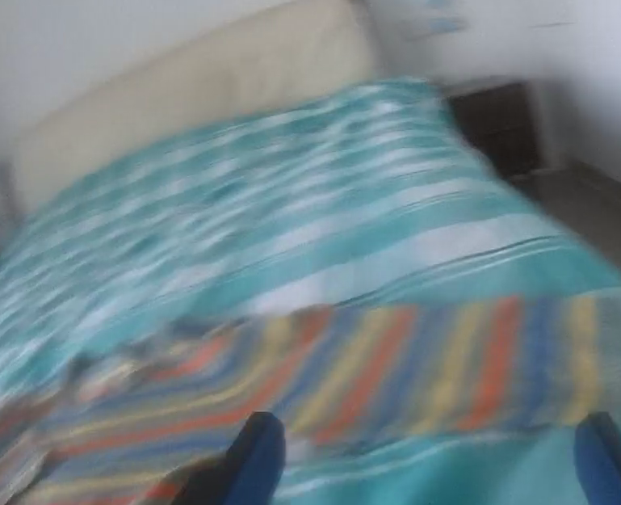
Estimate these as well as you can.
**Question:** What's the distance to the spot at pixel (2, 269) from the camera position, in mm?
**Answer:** Approximately 1759 millimeters

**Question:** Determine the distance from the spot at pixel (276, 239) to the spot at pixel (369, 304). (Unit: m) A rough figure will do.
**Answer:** Approximately 0.29 meters

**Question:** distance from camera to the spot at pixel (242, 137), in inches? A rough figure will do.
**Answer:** Approximately 62 inches

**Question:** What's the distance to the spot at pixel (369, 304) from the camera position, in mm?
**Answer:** Approximately 415 millimeters

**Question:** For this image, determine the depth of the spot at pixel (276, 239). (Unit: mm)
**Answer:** Approximately 683 millimeters

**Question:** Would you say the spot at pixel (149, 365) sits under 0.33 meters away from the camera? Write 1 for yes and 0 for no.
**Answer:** 0

